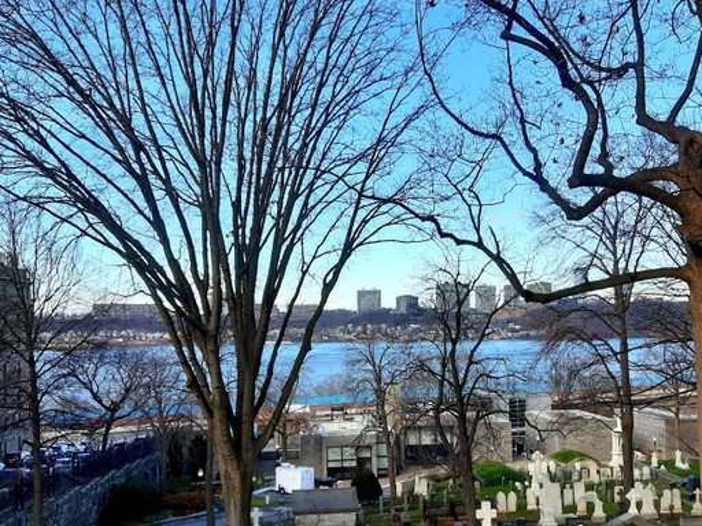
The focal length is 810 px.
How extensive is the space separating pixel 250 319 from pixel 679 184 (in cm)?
362

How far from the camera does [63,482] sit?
23.2m

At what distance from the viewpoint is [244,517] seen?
656 cm

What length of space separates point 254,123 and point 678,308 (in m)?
13.8

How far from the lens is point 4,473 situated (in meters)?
34.8

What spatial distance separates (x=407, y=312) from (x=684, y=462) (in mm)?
20911

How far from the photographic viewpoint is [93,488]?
25892mm

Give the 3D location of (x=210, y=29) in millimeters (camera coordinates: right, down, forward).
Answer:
(-1131, -1882, 6515)

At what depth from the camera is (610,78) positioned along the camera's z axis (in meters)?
6.60

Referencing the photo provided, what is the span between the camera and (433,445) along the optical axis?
39056 mm

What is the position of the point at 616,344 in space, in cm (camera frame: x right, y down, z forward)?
(800, 246, 2418)

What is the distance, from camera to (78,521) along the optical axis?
23558 mm

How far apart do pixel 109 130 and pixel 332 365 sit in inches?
2742

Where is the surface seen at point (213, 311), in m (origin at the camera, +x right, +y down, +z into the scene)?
(-1.13, 0.40, 6.62)

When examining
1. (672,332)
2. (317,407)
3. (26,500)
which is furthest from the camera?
(317,407)

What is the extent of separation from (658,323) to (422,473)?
91.7 feet

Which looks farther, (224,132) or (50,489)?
(50,489)

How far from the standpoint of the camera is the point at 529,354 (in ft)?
82.3

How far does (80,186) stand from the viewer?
21.4 feet

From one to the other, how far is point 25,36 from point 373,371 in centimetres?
3186

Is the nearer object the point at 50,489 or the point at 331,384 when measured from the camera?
the point at 50,489

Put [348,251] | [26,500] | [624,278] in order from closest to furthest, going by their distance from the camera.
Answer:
[624,278]
[348,251]
[26,500]

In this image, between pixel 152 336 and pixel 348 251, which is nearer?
pixel 348 251
